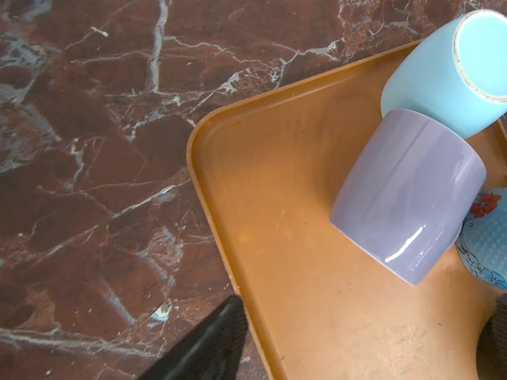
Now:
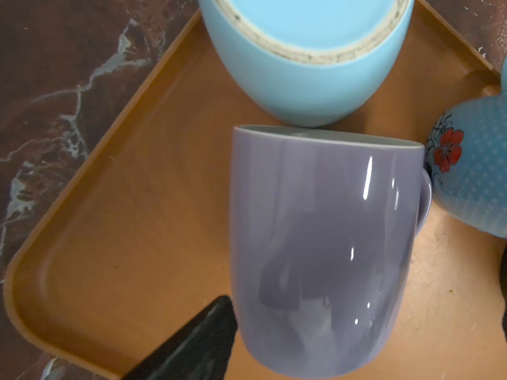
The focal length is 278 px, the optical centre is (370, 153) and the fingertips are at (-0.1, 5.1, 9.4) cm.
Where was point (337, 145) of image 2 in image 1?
[458, 138]
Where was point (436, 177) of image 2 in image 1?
[469, 221]
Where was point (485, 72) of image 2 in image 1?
out of view
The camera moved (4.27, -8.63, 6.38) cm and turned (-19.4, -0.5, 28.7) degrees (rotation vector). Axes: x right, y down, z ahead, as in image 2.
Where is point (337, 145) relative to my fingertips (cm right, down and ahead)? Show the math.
In image 1: (458, 138)
Lens distortion: small
Corrected for the turn = (458, 138) rotated by (19.4, 0.5, -28.7) degrees = (425, -6)
Shift in y = -6 - 145 = -151 px
Pixels from centre = -6 - 153 = -159 px
Depth = (focal length · move down - pixels from centre · move ahead) / shift = (278 · (-8.63) - (-159) · 6.38) / (-151) = (-2399.14 - (-1014.42)) / (-151) = -1384.72 / (-151) = 9.2 cm
Right of the camera = (x - centre x) · depth / focal length = (337 - 370) · 9.2 / 278 = -1.1 cm
Down from the camera = (y - centre y) · depth / focal length = (145 - 153) · 9.2 / 278 = -0.3 cm
From the fingertips = (right, down, depth) - fingertips = (-1.1, -0.3, 9.2) - (-0.1, 5.1, 9.4) = (-1.0, -5.4, -0.2) cm
Between the fingers? no
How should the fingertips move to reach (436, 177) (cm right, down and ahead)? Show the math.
In image 1: (469, 221)
Lens distortion: small
Corrected for the turn = (469, 221) rotated by (19.4, 0.5, -28.7) degrees = (470, 73)
Shift in y = 73 - 177 = -104 px
Pixels from centre = 73 - 153 = -80 px
Depth = (focal length · move down - pixels from centre · move ahead) / shift = (278 · (-8.63) - (-80) · 6.38) / (-104) = (-2399.14 - (-510.4)) / (-104) = -1888.74 / (-104) = 18.2 cm
Right of the camera = (x - centre x) · depth / focal length = (436 - 370) · 18.2 / 278 = 4.3 cm
Down from the camera = (y - centre y) · depth / focal length = (177 - 153) · 18.2 / 278 = 1.6 cm
From the fingertips = (right, down, depth) - fingertips = (4.3, 1.6, 18.2) - (-0.1, 5.1, 9.4) = (4.4, -3.5, 8.8) cm
Between the fingers? no
